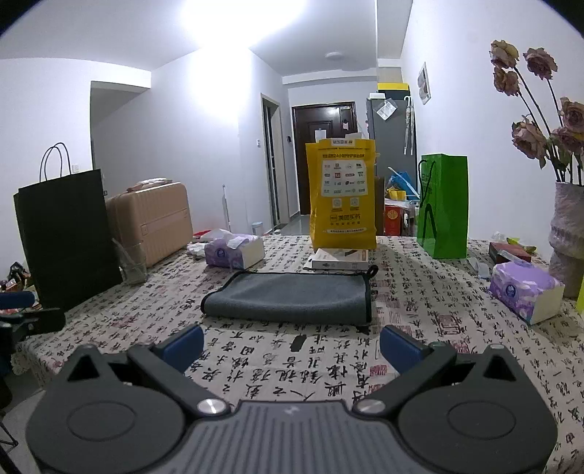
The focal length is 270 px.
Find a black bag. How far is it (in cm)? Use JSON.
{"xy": [68, 245], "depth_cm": 49.4}
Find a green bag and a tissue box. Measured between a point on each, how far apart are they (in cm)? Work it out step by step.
Green bag: pixel (442, 219), depth ≈ 60.2 cm
Tissue box: pixel (240, 252), depth ≈ 65.3 cm
Offset in the image plane ≈ 51.0 cm
Depth offset = 65.3 − 60.2 = 5.1 cm
Straight-line distance = √(offset in the image plane² + depth offset²) = √(51.0² + 5.1²) = 51.3 cm
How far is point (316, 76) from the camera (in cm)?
395.0
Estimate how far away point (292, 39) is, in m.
2.63
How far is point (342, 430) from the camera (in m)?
0.05
